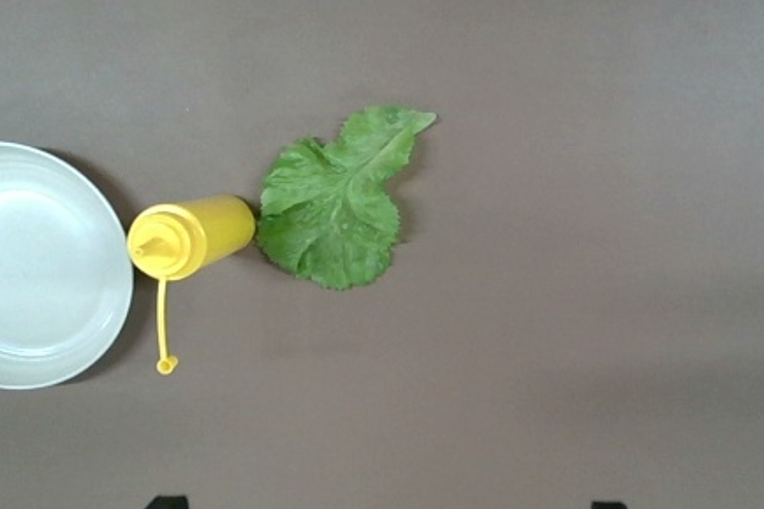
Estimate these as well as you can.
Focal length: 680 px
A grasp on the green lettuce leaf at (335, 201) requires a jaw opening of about 0.101 m.
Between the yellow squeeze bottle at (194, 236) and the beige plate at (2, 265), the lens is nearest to the yellow squeeze bottle.
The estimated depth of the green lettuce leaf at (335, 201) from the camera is 0.534 m.
